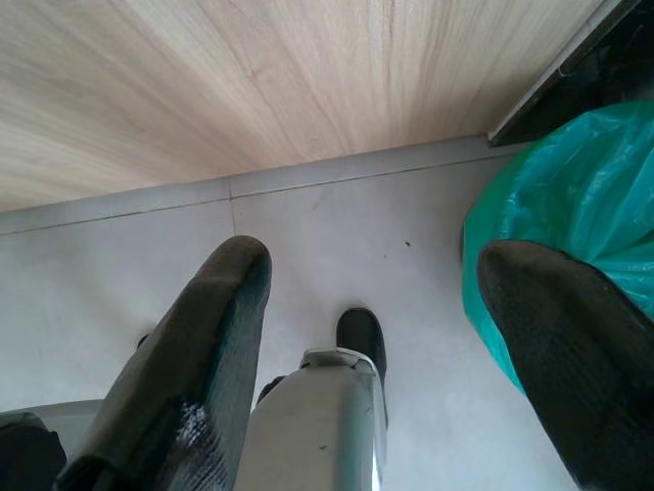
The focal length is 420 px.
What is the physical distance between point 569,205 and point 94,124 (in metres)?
0.457

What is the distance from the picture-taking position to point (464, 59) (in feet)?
1.203

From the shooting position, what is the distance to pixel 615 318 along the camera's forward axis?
0.062 meters

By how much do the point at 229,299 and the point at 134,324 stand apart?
28.07 inches

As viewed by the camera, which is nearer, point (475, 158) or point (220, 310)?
point (220, 310)

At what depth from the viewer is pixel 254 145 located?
20.81 inches

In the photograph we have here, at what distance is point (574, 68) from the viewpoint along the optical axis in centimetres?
38.4

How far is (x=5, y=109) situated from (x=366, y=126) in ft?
1.177

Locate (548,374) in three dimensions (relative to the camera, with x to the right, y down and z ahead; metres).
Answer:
(0.041, 0.025, 0.075)

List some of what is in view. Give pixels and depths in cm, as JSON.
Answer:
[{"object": "teal bag", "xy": [571, 205], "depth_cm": 37.6}]

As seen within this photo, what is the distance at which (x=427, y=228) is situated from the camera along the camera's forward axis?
0.632 m

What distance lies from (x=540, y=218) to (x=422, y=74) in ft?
0.595

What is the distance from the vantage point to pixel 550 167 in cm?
40.4

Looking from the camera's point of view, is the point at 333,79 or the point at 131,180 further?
the point at 131,180

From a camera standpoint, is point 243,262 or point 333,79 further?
point 333,79

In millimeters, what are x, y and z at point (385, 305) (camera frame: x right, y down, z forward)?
(90, 102, 639)

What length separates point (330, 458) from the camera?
0.182 meters

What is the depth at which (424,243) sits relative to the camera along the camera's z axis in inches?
24.90
